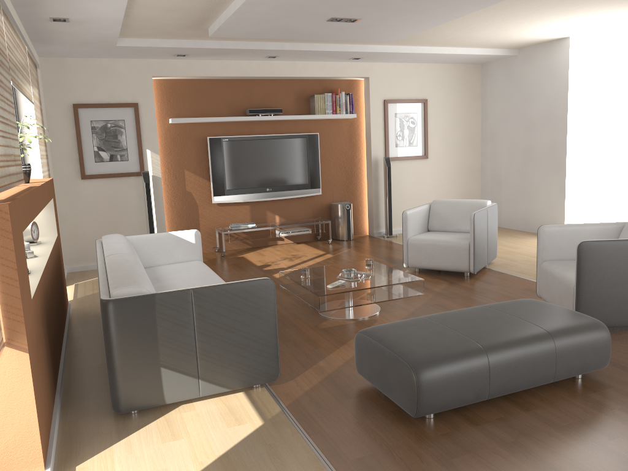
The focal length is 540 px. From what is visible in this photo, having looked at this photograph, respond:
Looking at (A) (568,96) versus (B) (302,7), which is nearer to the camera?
(B) (302,7)

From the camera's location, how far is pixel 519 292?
15.9ft

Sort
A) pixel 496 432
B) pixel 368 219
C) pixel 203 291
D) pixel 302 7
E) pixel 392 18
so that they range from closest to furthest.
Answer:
pixel 496 432 → pixel 203 291 → pixel 302 7 → pixel 392 18 → pixel 368 219

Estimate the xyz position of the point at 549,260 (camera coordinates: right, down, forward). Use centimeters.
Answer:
(188, 20, 434)

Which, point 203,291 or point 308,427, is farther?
point 203,291

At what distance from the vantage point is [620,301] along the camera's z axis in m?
3.68

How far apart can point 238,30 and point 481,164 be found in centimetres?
488

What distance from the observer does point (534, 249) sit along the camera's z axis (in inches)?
262

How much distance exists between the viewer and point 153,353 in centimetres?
282

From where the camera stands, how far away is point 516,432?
255 cm

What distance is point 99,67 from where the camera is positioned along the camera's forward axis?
643 cm

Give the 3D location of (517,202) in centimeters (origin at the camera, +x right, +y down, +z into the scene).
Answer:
(301, -49, 805)

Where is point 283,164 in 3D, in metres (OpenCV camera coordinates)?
(-0.43, -0.99, 7.62)

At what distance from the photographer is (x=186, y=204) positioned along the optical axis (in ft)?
23.9

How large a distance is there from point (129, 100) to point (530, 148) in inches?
214

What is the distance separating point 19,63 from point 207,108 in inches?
135

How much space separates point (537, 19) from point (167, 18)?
3.84 metres

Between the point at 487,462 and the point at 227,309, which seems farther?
the point at 227,309

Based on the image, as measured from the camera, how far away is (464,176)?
28.3 ft

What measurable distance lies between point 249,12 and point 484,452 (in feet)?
12.6

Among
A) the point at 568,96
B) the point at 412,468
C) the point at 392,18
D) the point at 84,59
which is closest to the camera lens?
the point at 412,468

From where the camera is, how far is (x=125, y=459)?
2.48 meters

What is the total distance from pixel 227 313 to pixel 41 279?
1.04 m
